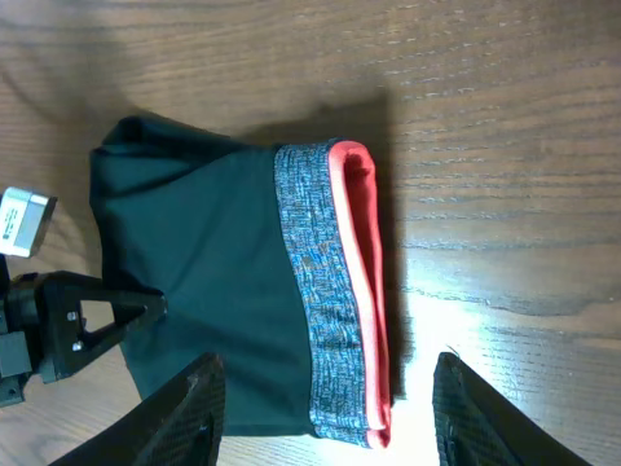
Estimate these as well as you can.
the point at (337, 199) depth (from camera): 21.4 cm
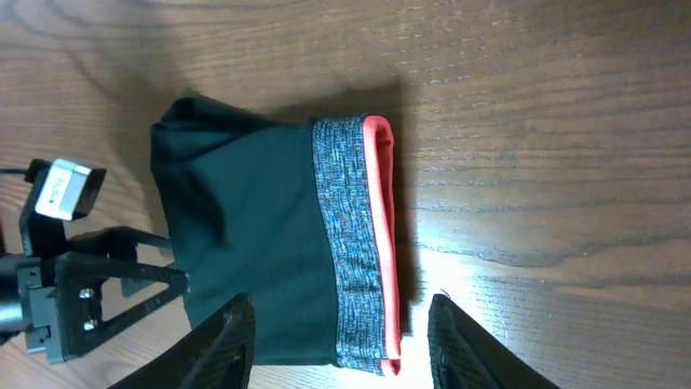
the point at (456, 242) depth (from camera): 24.3 cm
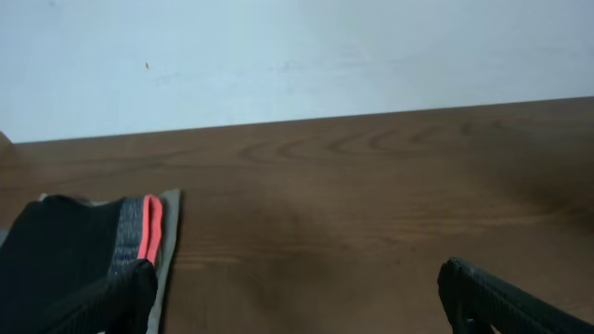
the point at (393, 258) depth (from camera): 51.0 cm
